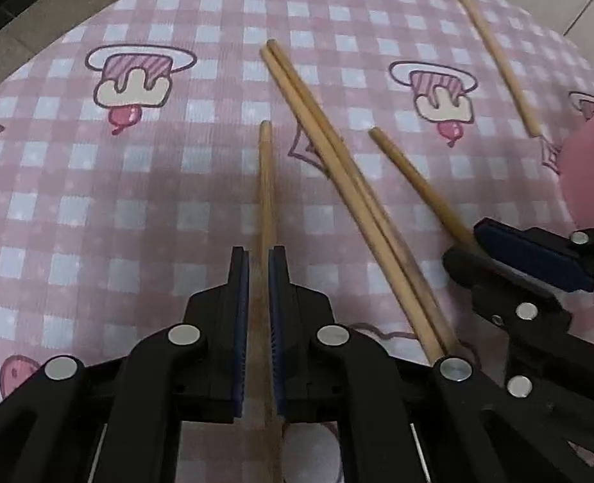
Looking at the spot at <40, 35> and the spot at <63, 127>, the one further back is the spot at <40, 35>.
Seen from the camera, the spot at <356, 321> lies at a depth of 14 cm.
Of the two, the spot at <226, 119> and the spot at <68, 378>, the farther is the spot at <226, 119>.
